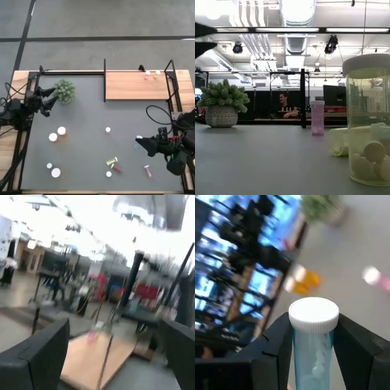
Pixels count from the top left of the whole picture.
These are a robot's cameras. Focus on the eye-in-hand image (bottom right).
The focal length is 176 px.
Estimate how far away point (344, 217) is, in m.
0.54
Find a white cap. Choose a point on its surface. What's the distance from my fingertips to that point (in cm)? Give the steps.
Where the fingertips would meet: at (316, 321), depth: about 10.9 cm
White cap: at (313, 315), depth: about 8.9 cm
Forward = object depth - fingertip depth = 8.9 - 10.9 = -2.0 cm
Right of the fingertips: about -0.3 cm
Down from the fingertips: about -0.6 cm
Distance = sqrt(forward^2 + right^2 + down^2) = sqrt((-2.0)^2 + (-0.3)^2 + (-0.6)^2) = 2.1 cm
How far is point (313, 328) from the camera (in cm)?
8.6
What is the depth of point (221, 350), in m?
0.64
